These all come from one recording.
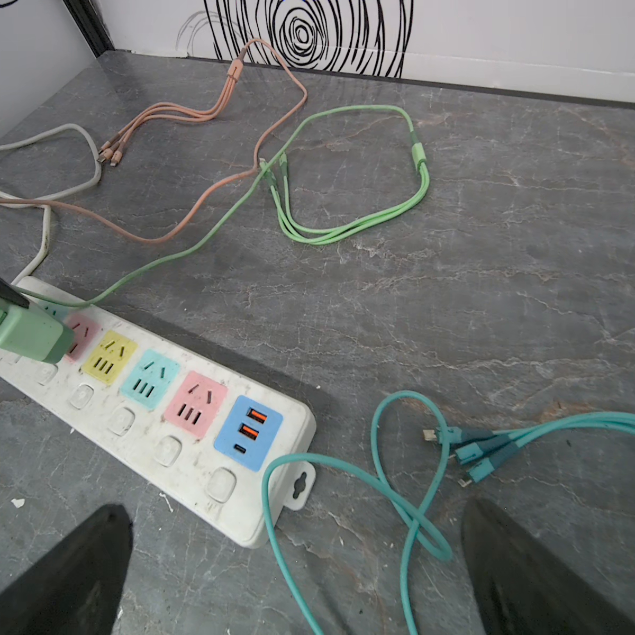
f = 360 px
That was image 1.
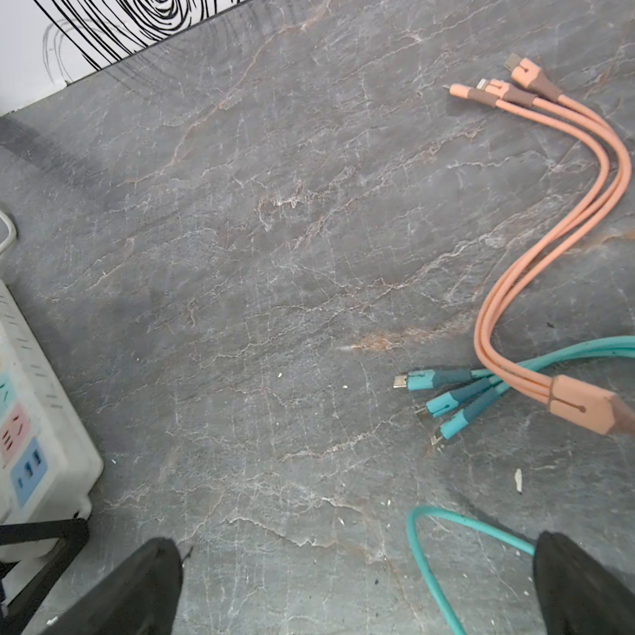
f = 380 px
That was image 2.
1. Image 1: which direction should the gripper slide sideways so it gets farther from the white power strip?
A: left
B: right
B: right
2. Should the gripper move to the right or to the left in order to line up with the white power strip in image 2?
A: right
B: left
B: left
